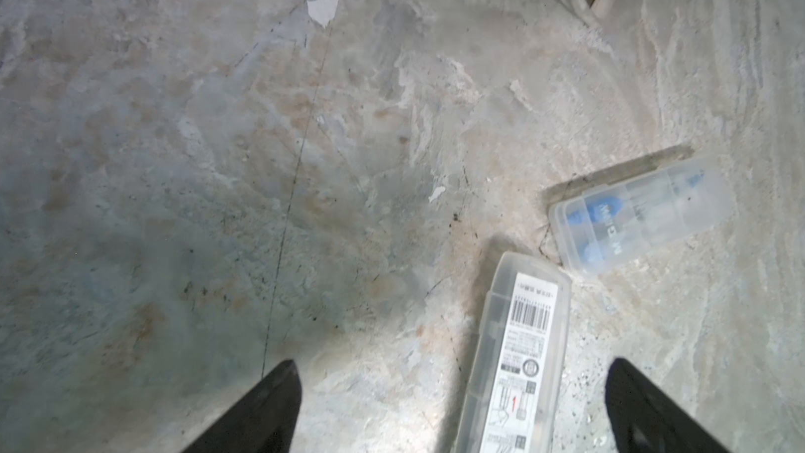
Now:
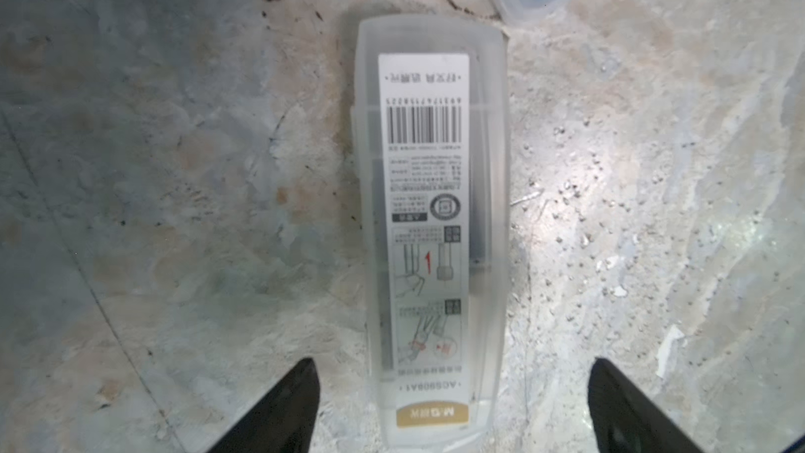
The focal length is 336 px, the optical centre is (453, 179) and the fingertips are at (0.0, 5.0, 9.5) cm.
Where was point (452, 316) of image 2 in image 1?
[519, 450]
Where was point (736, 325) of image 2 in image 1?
out of view
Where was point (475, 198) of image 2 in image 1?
[548, 367]
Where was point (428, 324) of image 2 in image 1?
[503, 452]
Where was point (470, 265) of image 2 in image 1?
[536, 413]
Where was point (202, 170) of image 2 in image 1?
[380, 299]
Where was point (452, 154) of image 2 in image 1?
[541, 336]
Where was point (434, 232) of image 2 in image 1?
[521, 383]
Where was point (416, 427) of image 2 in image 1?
out of view
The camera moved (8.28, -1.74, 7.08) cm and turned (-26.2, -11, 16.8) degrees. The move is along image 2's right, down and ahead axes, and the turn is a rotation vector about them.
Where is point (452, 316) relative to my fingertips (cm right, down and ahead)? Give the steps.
Match in image 1: (519, 450)
Lens distortion: small
Without the rotation = (519, 450) rotated by (26.2, 11, -16.8) degrees = (615, 233)
Parallax in x = 615 - 452 = 163 px
Pixels from centre = 615 - 453 = 162 px
Depth = (focal length * move right - pixels from centre * move ahead) / parallax = (336 * 8.28 - 162 * 7.08) / 163 = (2782.08 - 1146.96) / 163 = 1635.12 / 163 = 10.0 cm
Right of the camera ≈ 0.0 cm
Down from the camera ≈ 3.8 cm
From the fingertips = (right, down, depth) - fingertips = (0.0, 3.8, 10.0) - (0.0, 5.0, 9.5) = (0.0, -1.2, 0.5) cm
Between the fingers? maybe
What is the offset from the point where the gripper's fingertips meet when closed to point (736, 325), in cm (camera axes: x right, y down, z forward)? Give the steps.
Match in image 1: out of view, so can't triangulate
Estimated depth ≈ 13.6 cm
Right of the camera ≈ 11.5 cm
Down from the camera ≈ 5.5 cm
From the fingertips = (right, down, depth) - fingertips = (11.5, 5.5, 13.6) - (0.0, 5.0, 9.5) = (11.5, 0.5, 4.1) cm
Between the fingers? no
